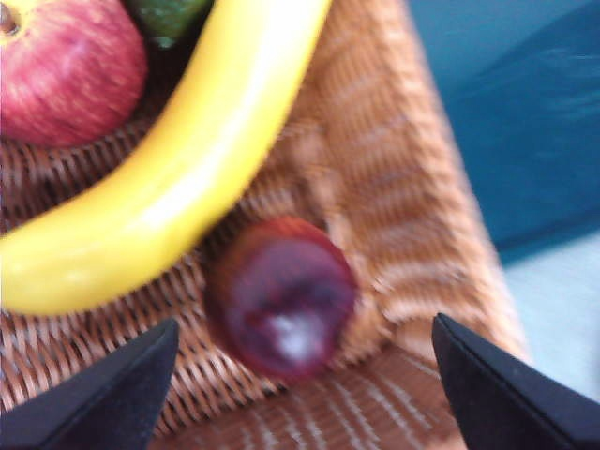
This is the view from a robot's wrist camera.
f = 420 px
(1) What's the depth of the plum at (282,298) in this frame? Answer in a sentence.
Solution: The distance between the lens and the plum at (282,298) is 5.7 inches.
(2) I'd like to know which is nearer the camera: the yellow banana at (158,198) or point (25,276). Answer in a sentence.
Solution: In the depth comparison of the yellow banana at (158,198) and point (25,276), the closer one is point (25,276).
(3) What distance separates the red apple at (66,70) from the yellow banana at (158,198)? Answer in a sentence.
Solution: Taking depth into account, the red apple at (66,70) and the yellow banana at (158,198) are 2.0 inches apart.
(4) i need the depth for the red apple at (66,70)
Answer in a sentence.
Solution: The distance between the lens and the red apple at (66,70) is 5.5 inches.
